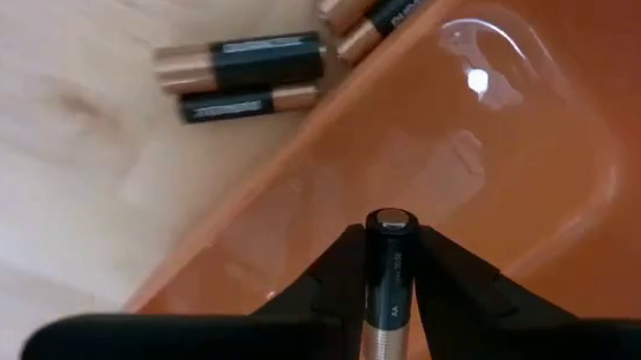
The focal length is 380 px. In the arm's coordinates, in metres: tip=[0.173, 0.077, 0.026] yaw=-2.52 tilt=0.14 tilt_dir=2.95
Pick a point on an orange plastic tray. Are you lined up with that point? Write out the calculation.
Orange plastic tray: pixel (538, 136)
Going straight down, the gripper lands at: (390, 237)
Error right in the picture ~ 0.066 m
Error up in the picture ~ 0.013 m
Picture right, in the arm's axes = (cos(yaw), sin(yaw)) = (cos(-2.52), sin(-2.52)) = (-0.813, -0.582)
Picture up, in the arm's axes = (-sin(yaw), cos(yaw)) = (0.582, -0.813)
Move = error right * picture right + error up * picture up = 0.066 * (-0.813, -0.582) + 0.013 * (0.582, -0.813) = (-0.046, -0.049) m
Target = tip + move = (0.173, 0.077) + (-0.046, -0.049) = (0.127, 0.028) m
Length of the move = sqrt((-0.046)**2 + (-0.049)**2) = 0.067 m
Lined up (within 0.02 m)? 0.067 >= 0.02, so no
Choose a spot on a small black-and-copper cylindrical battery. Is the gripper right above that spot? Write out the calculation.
Small black-and-copper cylindrical battery: pixel (388, 274)
Going straight down, the gripper lands at: (390, 237)
Error right in the picture ~ -0.004 m
Error up in the picture ~ 0.002 m
Picture right, in the arm's axes = (cos(yaw), sin(yaw)) = (cos(-2.52), sin(-2.52)) = (-0.813, -0.582)
Picture up, in the arm's axes = (-sin(yaw), cos(yaw)) = (0.582, -0.813)
Move = error right * picture right + error up * picture up = -0.004 * (-0.813, -0.582) + 0.002 * (0.582, -0.813) = (0.004, 0.001) m
Target = tip + move = (0.173, 0.077) + (0.004, 0.001) = (0.177, 0.078) m
Length of the move = sqrt(0.004**2 + 0.001**2) = 0.004 m
Lined up (within 0.02 m)? 0.004 < 0.02, so yes
